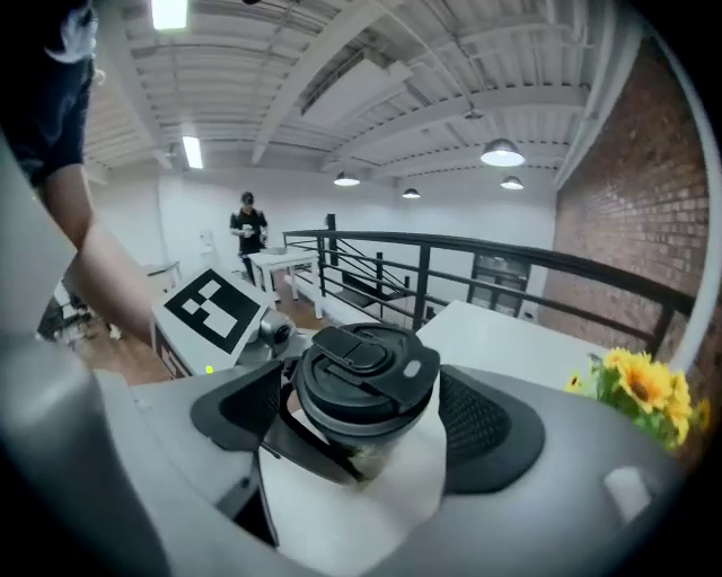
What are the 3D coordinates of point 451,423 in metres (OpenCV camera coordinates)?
(0.044, 0.066, 0.061)

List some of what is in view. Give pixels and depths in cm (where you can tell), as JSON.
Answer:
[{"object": "distant person", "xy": [246, 224]}, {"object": "lid", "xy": [364, 379]}, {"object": "black railing", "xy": [475, 271], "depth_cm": 449.5}]

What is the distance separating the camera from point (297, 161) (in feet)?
11.50

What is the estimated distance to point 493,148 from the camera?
1181 mm

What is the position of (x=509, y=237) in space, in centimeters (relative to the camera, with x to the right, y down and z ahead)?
(391.5, -121.7, 353.1)

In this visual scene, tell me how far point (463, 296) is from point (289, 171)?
222.13 inches

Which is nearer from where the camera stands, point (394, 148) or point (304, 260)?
point (304, 260)

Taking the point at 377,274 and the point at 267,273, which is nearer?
the point at 267,273

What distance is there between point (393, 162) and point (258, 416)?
528.5 centimetres

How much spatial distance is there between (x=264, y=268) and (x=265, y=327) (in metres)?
1.44

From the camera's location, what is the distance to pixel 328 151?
11.201ft

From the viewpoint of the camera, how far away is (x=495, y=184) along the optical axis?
3.40 metres

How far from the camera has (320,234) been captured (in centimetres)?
186.5

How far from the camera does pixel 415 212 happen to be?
5.37 meters

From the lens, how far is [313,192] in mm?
4001

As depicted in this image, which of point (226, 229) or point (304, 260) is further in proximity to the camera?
point (226, 229)

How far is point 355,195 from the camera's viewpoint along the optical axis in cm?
476.2

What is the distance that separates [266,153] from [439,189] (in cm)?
481.5
